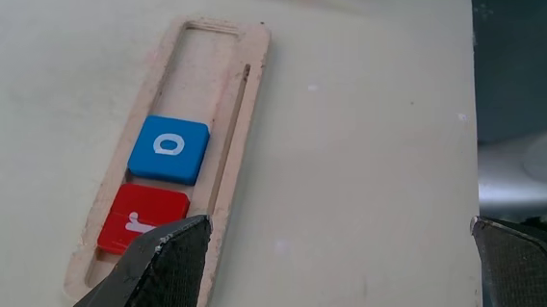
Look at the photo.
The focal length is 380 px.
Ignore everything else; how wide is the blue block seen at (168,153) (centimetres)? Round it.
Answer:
~3 cm.
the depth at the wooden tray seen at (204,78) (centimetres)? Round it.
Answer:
~21 cm.
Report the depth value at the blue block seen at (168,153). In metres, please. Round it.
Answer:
~0.18 m.
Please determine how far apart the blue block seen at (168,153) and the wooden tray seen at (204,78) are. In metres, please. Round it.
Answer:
~0.05 m.
